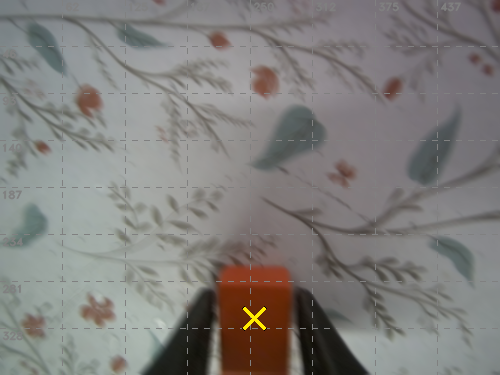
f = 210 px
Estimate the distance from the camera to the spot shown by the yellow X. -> 3 inches.
